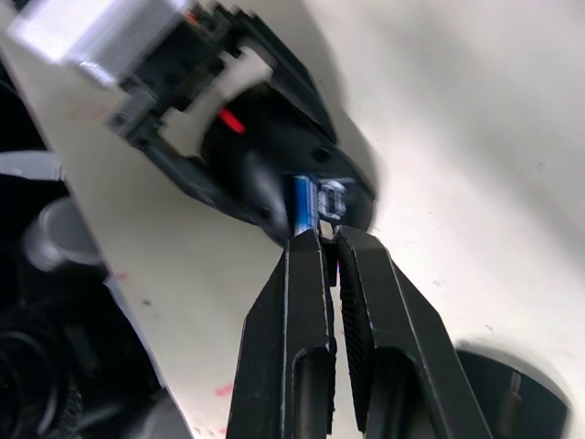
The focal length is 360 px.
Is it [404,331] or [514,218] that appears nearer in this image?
[404,331]

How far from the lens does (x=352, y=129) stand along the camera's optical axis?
19.5cm

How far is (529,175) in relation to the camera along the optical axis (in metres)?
0.170

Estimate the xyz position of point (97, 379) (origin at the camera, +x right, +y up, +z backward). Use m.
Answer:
(-0.176, -0.146, -0.317)

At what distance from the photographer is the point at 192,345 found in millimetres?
213

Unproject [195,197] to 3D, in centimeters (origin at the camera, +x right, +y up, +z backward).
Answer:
(-4.9, 1.0, -17.8)

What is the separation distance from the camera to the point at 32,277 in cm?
34.7

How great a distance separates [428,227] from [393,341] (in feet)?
0.437

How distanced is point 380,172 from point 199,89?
0.334 feet

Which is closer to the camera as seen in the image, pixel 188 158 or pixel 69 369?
pixel 188 158

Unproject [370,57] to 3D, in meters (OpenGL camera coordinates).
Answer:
(0.042, 0.087, -0.195)

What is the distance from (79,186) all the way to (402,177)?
208mm

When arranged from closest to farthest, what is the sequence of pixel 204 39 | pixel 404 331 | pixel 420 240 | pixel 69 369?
1. pixel 404 331
2. pixel 204 39
3. pixel 420 240
4. pixel 69 369

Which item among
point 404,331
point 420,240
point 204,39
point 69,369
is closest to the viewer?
point 404,331

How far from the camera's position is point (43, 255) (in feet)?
1.167

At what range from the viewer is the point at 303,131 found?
0.172 m

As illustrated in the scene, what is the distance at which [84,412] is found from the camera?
30.7cm

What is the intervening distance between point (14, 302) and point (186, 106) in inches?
10.88

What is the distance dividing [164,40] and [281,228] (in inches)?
3.74

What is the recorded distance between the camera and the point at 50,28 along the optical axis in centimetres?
10.2

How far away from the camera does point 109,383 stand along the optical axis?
0.324 metres

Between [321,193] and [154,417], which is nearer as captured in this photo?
[321,193]

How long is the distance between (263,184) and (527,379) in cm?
15.0
